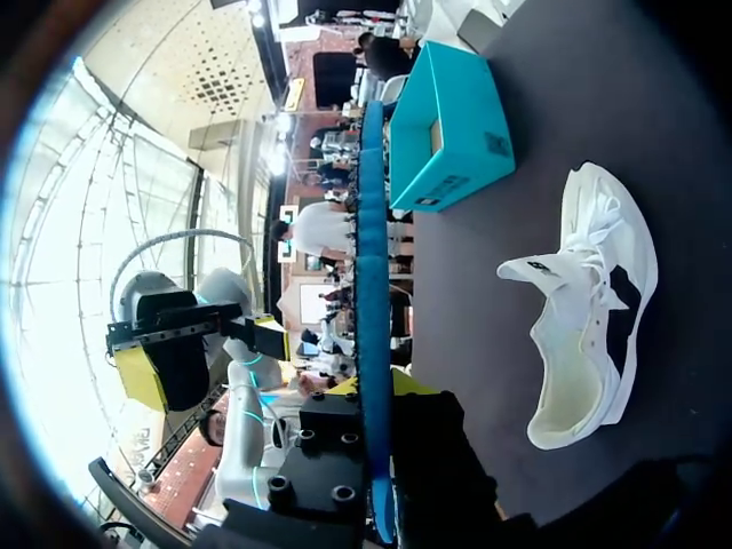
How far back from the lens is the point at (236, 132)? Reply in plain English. 4.47 meters.
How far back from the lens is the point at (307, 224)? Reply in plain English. 2.19 meters.
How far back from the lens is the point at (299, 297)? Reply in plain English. 6.41 meters.
